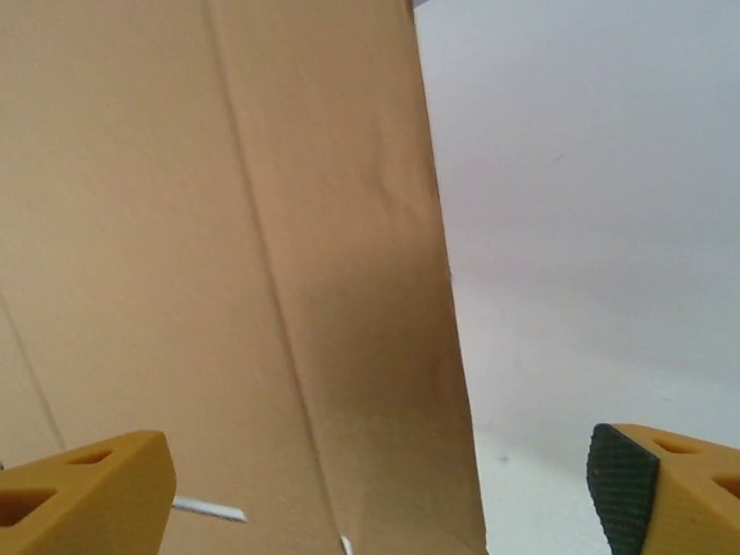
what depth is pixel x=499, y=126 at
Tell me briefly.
The scene depth at pixel x=499, y=126 is 40.1 cm.

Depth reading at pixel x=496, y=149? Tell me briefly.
The depth of pixel x=496, y=149 is 39.4 cm.

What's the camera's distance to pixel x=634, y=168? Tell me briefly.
Along the camera's viewing axis, pixel x=634, y=168 is 29.4 cm out.

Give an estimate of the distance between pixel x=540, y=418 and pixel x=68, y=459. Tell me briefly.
Going straight from pixel x=540, y=418 to pixel x=68, y=459 covers 26.0 cm.

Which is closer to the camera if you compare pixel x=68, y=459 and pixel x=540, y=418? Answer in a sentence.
Weighing pixel x=68, y=459 against pixel x=540, y=418 for camera distance, the nearer is pixel x=68, y=459.

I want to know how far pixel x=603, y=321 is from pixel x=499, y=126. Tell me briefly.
Pixel x=603, y=321 and pixel x=499, y=126 sit about 19.4 cm from each other.

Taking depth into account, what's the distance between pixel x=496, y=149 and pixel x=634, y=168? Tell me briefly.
The straight-line distance between pixel x=496, y=149 and pixel x=634, y=168 is 12.1 cm.

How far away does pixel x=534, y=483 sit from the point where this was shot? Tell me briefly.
The camera sees pixel x=534, y=483 at a depth of 27.9 cm.

